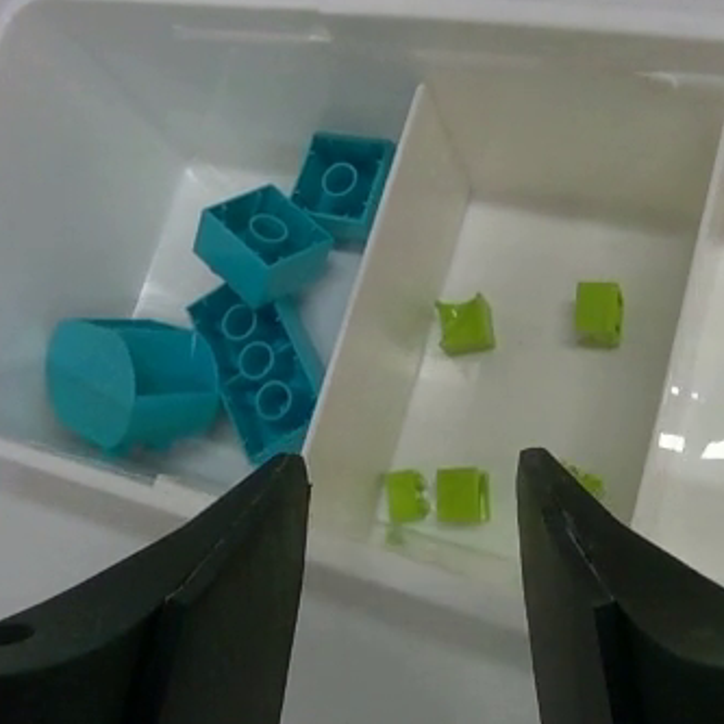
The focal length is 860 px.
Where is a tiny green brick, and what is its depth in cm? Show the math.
Location: (464, 488)
Endpoints: (462, 468), (462, 525)
Size in pixels = 525 - 468 = 57 px
Real size ~ 1.7 cm
Depth = focal length * real size / size in pixels = 860 * 1.7 / 57 = 25.6 cm
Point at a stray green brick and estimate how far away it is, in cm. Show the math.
Location: (598, 314)
Endpoints: (598, 281), (598, 346)
Size in pixels = 346 - 281 = 65 px
Real size ~ 2.0 cm
Depth = focal length * real size / size in pixels = 860 * 2.0 / 65 = 26.5 cm
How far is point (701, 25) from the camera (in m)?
0.198
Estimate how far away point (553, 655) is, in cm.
9.3
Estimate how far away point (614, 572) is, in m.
0.091
